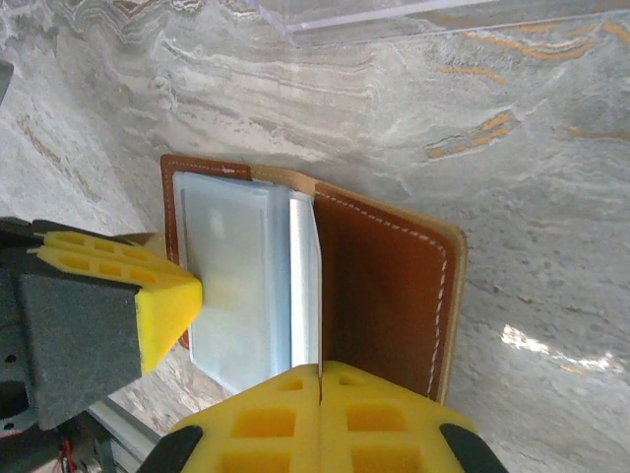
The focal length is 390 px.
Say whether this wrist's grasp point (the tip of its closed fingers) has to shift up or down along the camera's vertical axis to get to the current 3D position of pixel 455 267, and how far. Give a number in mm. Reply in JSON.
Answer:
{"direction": "up", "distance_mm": 27}

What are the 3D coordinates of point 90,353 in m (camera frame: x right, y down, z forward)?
(-0.078, 0.040, 0.131)

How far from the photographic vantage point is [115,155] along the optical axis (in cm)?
21.4

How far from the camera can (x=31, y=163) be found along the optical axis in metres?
0.293

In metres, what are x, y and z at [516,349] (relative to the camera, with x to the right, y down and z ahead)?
(0.056, 0.032, 0.107)

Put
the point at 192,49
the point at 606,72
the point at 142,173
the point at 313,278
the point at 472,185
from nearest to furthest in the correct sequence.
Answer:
the point at 606,72, the point at 472,185, the point at 313,278, the point at 192,49, the point at 142,173

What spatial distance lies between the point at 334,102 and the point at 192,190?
7.3 cm

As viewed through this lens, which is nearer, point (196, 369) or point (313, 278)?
point (313, 278)

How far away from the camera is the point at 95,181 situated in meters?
0.236

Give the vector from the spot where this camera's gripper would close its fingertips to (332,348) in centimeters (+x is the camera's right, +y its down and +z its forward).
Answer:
(0.4, 0.3, 4.0)

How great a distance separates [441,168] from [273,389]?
0.074 meters

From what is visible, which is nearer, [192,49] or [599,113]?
[599,113]

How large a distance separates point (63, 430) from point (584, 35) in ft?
1.585

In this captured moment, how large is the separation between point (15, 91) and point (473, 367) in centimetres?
34.6

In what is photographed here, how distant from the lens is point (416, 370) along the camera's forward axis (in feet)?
0.375

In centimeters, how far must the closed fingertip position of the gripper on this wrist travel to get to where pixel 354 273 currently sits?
3.9

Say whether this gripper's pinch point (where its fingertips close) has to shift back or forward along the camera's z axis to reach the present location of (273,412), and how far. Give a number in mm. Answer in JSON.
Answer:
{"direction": "back", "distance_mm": 22}

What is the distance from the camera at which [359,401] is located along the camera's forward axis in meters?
0.072

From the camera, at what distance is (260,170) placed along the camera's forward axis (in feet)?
0.485

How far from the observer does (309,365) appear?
89 mm

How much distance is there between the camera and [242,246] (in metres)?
0.146

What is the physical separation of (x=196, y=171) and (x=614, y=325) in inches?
6.08

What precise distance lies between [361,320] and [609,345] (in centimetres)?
6.5

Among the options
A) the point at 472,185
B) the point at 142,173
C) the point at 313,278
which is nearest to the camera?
the point at 472,185

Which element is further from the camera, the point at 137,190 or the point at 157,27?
the point at 137,190

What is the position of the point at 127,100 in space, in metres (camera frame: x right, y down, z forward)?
(-0.096, -0.070, 0.194)

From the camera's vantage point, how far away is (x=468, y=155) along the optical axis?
4.07 inches
